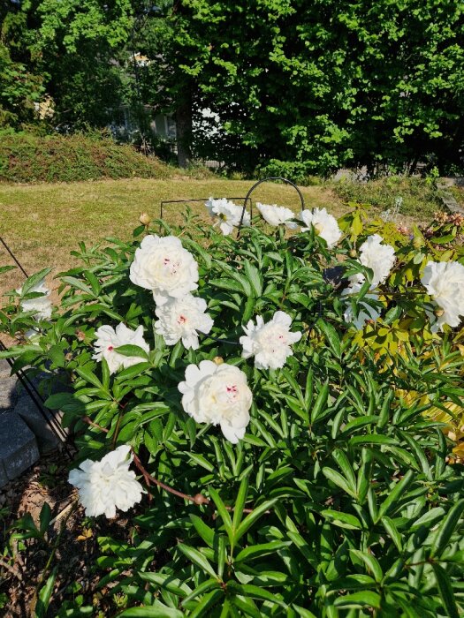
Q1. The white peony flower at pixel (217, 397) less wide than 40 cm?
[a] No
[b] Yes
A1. b

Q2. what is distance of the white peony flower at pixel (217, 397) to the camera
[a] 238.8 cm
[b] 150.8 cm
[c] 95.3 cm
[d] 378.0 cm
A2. c

